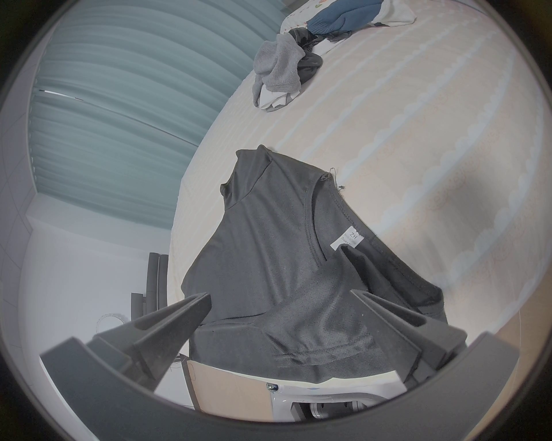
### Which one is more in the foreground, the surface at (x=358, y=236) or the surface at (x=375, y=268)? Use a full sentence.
Of the surface at (x=358, y=236) and the surface at (x=375, y=268), nearest the camera position is the surface at (x=375, y=268).

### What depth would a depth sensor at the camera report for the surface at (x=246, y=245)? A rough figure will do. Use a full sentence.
From the viewpoint of this photo, the surface at (x=246, y=245) is 27 cm away.

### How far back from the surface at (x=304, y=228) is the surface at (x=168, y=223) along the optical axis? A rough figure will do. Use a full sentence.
Along the depth axis, the surface at (x=168, y=223) lies beyond the surface at (x=304, y=228) by 197 cm.

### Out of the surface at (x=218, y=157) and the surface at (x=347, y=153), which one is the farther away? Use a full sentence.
Of the surface at (x=218, y=157) and the surface at (x=347, y=153), the one farther from the camera is the surface at (x=218, y=157).

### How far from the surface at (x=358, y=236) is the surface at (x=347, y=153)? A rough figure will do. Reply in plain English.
Straight-line distance, the surface at (x=347, y=153) to the surface at (x=358, y=236): 11 cm.

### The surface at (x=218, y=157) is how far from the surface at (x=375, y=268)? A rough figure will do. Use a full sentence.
The straight-line distance between the surface at (x=375, y=268) and the surface at (x=218, y=157) is 62 cm.

